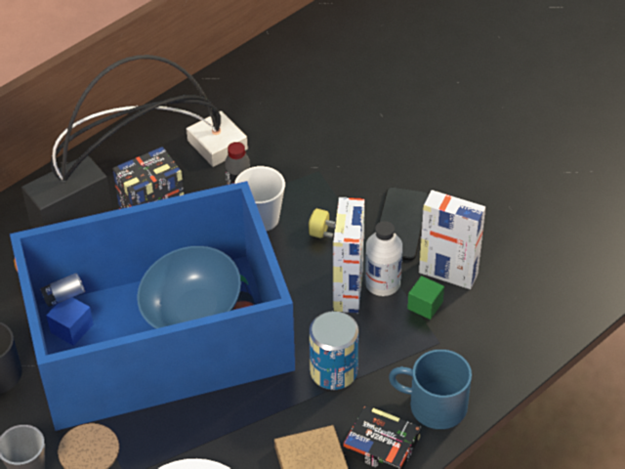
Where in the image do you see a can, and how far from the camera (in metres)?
(333, 350), 2.159 metres

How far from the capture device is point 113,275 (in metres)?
2.35

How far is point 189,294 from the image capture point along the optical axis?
2.29 metres

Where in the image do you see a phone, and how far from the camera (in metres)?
(405, 217), 2.462 metres

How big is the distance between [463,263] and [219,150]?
1.632ft

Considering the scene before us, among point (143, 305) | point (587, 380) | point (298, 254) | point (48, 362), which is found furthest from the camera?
point (587, 380)

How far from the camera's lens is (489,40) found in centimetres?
276.9

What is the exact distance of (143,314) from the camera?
2225 mm

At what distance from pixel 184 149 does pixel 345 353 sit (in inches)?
23.63

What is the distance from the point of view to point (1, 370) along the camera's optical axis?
7.243ft

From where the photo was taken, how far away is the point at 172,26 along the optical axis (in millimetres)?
2598

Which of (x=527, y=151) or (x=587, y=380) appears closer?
(x=527, y=151)

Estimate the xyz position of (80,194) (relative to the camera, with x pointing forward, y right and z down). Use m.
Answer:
(2.403, -0.386, -0.066)

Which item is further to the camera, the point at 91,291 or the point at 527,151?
the point at 527,151

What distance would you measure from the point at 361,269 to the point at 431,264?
0.11 metres

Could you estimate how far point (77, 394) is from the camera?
2.15 metres

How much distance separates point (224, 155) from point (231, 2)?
12.42 inches

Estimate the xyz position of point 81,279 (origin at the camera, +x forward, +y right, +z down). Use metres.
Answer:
(2.340, -0.374, 0.074)

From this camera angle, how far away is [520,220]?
8.093ft
